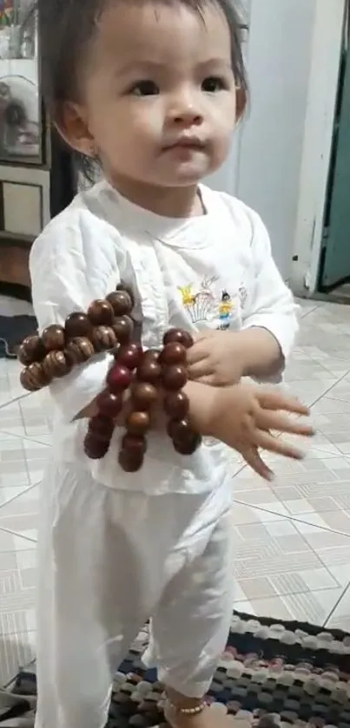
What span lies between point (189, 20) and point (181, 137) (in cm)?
8

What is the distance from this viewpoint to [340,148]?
2.41 metres

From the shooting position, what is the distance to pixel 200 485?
0.65 m

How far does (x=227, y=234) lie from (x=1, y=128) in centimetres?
171

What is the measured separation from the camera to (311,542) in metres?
1.17

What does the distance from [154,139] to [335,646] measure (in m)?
0.64

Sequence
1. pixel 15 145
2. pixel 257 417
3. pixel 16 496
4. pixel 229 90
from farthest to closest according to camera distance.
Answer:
1. pixel 15 145
2. pixel 16 496
3. pixel 229 90
4. pixel 257 417

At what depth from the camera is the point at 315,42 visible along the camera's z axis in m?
2.25

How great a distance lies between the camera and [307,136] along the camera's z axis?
235 centimetres

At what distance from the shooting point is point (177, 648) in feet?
2.41

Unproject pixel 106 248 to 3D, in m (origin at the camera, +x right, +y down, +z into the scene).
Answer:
(-0.05, -0.08, 0.59)

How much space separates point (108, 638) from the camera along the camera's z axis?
67cm

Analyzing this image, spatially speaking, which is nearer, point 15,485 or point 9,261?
point 15,485

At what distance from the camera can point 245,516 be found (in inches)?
48.2

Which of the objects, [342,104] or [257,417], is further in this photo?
[342,104]

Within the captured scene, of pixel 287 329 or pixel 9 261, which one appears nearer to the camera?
pixel 287 329

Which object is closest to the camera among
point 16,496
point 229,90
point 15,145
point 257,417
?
point 257,417

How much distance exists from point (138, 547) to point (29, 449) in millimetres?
789

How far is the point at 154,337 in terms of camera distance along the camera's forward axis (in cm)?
62

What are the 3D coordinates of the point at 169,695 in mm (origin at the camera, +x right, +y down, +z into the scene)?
(-5, 319, 792)

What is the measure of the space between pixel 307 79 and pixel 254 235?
174cm

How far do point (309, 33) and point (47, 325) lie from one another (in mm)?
1925

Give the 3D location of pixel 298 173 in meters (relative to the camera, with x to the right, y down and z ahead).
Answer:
(0.36, -0.55, 2.37)
